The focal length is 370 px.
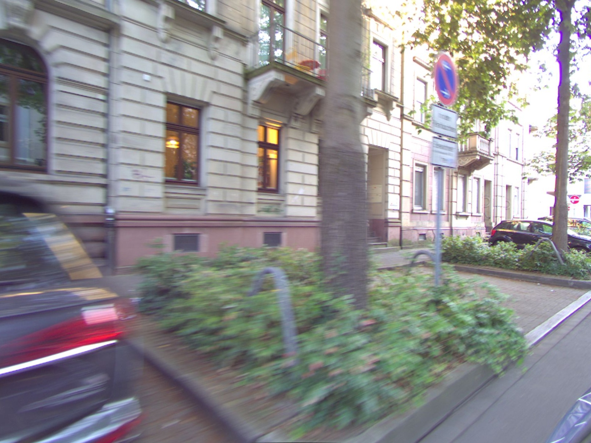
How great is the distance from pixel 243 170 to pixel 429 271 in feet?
18.0

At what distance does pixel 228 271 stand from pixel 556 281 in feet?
25.2

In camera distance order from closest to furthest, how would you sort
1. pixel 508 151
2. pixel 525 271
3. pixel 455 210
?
pixel 525 271, pixel 455 210, pixel 508 151

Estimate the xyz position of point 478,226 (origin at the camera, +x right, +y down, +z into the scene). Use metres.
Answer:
(9.67, 0.27, 19.45)

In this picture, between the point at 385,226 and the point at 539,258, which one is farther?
the point at 385,226

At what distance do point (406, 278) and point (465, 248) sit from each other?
3.30 meters

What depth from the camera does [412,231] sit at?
14659mm

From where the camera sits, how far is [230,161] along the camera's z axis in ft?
29.3

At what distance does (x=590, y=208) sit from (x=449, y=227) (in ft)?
122

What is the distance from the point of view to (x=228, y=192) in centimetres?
888

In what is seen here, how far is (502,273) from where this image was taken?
946 cm

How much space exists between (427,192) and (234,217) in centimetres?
1018

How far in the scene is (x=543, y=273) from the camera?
8.83m

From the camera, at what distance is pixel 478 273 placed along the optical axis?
9685 mm

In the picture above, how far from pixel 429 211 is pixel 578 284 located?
8040 mm

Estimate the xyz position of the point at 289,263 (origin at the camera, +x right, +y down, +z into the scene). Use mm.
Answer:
(-91, 548, 5030)

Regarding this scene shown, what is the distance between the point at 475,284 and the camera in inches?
319

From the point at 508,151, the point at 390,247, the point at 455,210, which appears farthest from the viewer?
the point at 508,151

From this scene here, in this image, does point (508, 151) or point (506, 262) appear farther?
point (508, 151)

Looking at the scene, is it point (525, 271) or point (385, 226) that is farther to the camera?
point (385, 226)

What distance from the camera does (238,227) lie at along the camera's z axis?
9.08m

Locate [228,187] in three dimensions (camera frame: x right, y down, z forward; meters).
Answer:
(-1.64, -0.80, 8.91)

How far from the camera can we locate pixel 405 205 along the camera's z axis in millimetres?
14310
